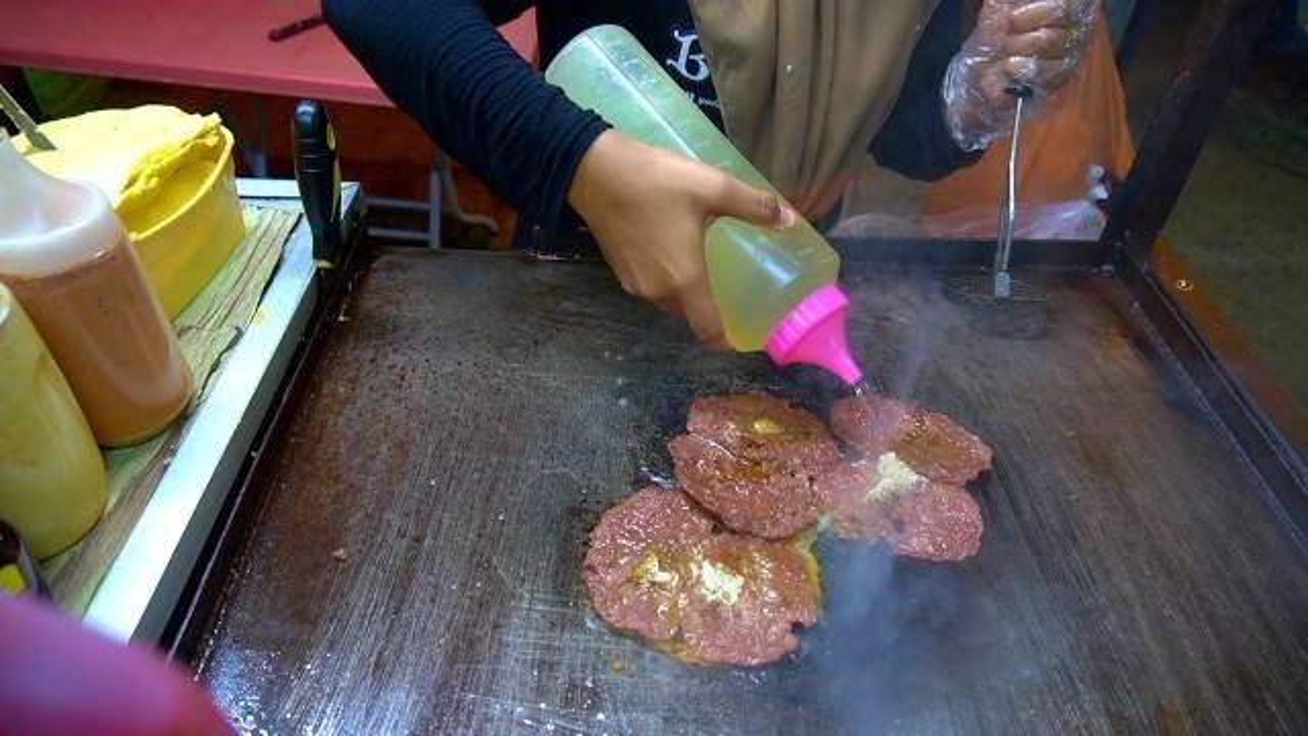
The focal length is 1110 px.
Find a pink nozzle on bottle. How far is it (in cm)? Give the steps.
Location: (816, 334)
Edge pixels: (800, 303), (849, 383)
Size in pixels = √((849 - 800)² + (383 - 303)²) = 94 px
Actual size ≈ 5.2 cm
Distance from the camera = focal length × actual size / size in pixels = 1110 × 5.2 / 94 = 61.4 cm
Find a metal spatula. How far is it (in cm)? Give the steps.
Location: (1010, 197)
Edge pixels: (1000, 297), (1020, 84)
Size in pixels = √((1020 - 1000)² + (297 - 84)²) = 214 px
Actual size ≈ 15.0 cm
Distance from the camera = focal length × actual size / size in pixels = 1110 × 15.0 / 214 = 77.8 cm
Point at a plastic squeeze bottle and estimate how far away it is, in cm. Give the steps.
Location: (738, 254)
Edge pixels: (587, 33), (853, 381)
Size in pixels = √((853 - 587)² + (381 - 33)²) = 438 px
Actual size ≈ 25.8 cm
Distance from the camera = focal length × actual size / size in pixels = 1110 × 25.8 / 438 = 65.4 cm
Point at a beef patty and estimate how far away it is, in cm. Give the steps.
Location: (697, 583)
Edge pixels: (591, 544), (812, 624)
Size in pixels = √((812 - 591)² + (624 - 544)²) = 235 px
Actual size ≈ 13.0 cm
Distance from the camera = focal length × actual size / size in pixels = 1110 × 13.0 / 235 = 61.4 cm
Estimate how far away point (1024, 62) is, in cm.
74.2
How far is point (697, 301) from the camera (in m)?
0.628
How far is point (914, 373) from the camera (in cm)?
76.0
